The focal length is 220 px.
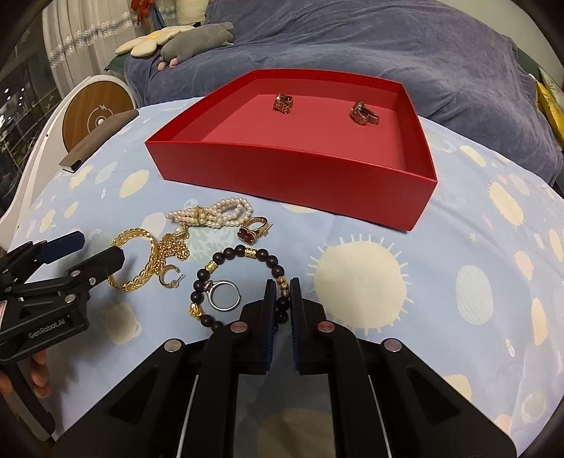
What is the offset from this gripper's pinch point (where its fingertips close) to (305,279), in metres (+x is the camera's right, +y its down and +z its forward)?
(0.013, -0.005, 0.002)

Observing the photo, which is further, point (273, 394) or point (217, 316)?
point (217, 316)

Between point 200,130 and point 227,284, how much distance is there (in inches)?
7.69

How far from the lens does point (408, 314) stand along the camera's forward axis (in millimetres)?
109

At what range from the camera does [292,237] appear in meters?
0.149

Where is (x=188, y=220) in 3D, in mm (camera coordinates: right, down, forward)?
(-70, -7, 153)

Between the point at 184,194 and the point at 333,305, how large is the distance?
0.518 feet

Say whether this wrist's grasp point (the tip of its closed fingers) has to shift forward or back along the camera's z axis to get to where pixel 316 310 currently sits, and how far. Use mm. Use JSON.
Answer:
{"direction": "back", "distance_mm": 35}

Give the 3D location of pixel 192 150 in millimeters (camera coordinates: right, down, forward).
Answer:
(-70, -62, 153)

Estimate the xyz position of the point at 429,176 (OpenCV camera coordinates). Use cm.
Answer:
(9.3, -3.3, 11.2)

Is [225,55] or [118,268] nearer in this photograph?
[118,268]

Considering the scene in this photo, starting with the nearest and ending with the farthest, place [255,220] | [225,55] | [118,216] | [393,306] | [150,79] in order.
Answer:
[393,306] → [255,220] → [118,216] → [225,55] → [150,79]

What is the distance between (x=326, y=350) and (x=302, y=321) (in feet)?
0.058

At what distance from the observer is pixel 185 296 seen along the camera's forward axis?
0.420ft

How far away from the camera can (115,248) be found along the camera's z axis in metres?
0.123

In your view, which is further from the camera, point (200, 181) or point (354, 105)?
point (354, 105)

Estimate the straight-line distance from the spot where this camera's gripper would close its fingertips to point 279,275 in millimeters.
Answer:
9

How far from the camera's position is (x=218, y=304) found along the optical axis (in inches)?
4.89

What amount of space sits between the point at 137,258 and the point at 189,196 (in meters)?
0.073

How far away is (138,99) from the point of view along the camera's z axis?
828 millimetres

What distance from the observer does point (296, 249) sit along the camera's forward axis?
14.4cm

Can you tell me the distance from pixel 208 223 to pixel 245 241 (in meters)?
0.034

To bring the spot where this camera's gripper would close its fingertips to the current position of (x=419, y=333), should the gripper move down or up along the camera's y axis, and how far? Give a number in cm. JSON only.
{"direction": "down", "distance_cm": 2.7}

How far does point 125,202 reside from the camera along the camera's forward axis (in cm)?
19.0

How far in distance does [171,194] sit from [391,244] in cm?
19.5

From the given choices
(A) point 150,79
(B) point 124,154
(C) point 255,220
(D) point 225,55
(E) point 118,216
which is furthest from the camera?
(A) point 150,79

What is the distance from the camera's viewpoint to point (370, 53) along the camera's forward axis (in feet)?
1.865
